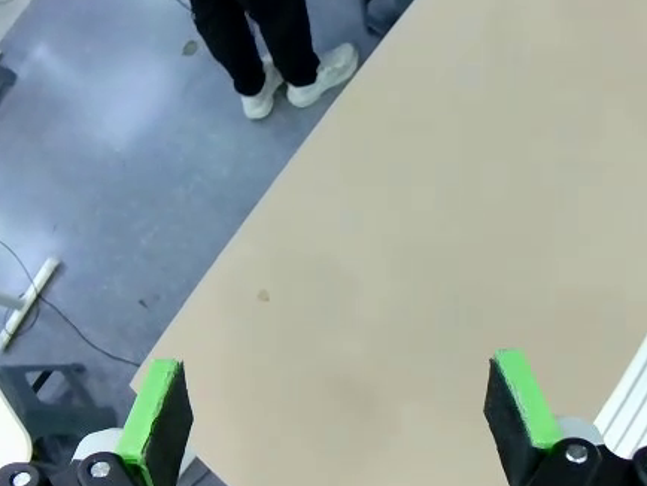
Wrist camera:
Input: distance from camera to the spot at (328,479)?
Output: roughly 71.0 cm
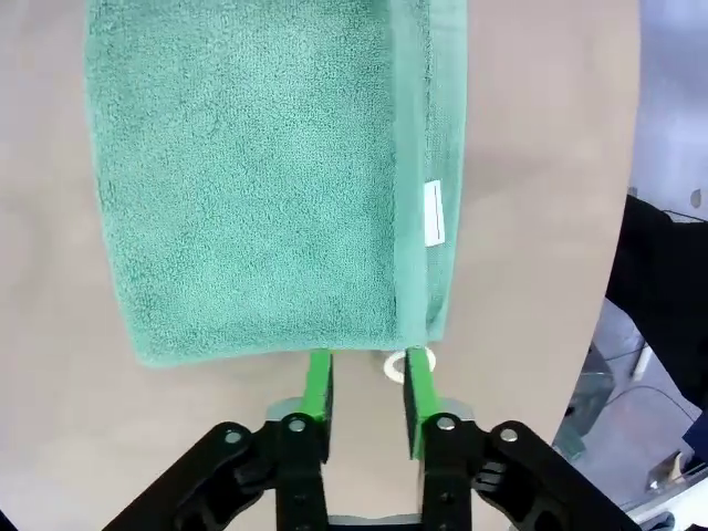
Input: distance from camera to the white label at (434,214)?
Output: roughly 19.1 cm
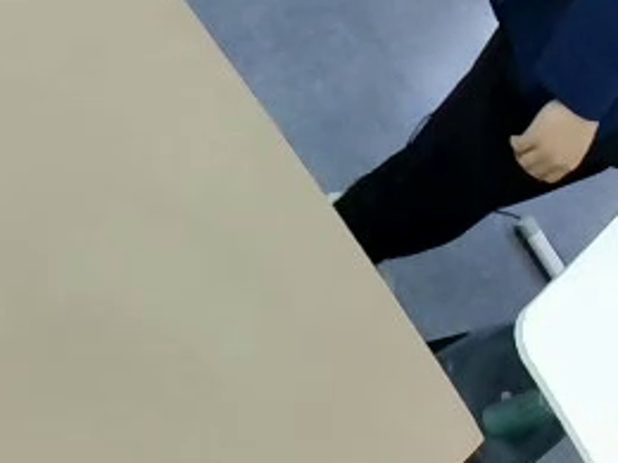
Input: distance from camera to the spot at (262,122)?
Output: roughly 98.4 cm
